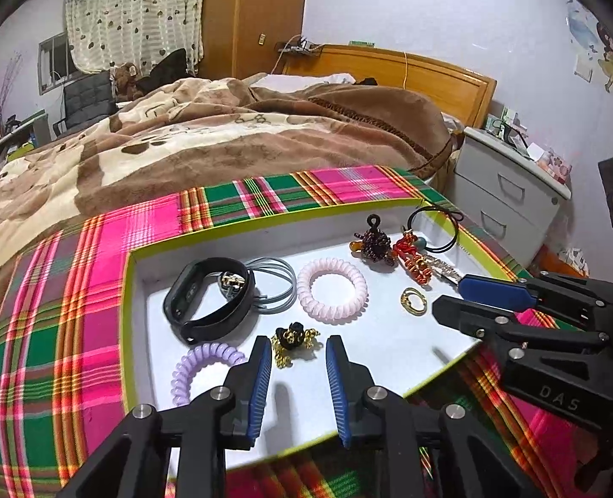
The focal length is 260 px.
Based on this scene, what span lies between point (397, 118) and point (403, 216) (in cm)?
64.9

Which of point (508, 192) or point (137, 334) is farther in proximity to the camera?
point (508, 192)

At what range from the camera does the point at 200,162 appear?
1.619ft

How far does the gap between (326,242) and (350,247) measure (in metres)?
0.022

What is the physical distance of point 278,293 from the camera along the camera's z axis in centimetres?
18.1

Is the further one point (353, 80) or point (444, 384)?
point (353, 80)

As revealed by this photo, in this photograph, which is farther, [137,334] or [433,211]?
[433,211]

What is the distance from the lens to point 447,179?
2.566 ft

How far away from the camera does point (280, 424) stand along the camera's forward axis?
11.4cm

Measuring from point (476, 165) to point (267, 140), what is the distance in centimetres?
64.6

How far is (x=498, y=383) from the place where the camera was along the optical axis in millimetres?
136

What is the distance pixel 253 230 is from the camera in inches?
7.78

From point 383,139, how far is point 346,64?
101.9 centimetres

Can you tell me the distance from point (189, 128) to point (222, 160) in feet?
1.079

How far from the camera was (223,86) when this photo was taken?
1.016 m

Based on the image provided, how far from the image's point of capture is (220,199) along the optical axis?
0.899 ft

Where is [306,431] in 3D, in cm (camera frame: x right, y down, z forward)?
(0.0, 9.4, 11.2)

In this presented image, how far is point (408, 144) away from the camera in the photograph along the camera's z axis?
67.5 cm

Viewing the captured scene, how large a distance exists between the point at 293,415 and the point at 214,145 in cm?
58.6

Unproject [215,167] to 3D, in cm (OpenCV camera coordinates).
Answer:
(-18.0, -16.7, 48.6)

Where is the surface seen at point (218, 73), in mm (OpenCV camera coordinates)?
(-666, -1396, 1629)

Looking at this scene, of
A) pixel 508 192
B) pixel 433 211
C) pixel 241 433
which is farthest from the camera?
pixel 508 192

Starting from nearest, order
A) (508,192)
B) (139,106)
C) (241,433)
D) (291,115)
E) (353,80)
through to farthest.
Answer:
(241,433) < (508,192) < (291,115) < (139,106) < (353,80)
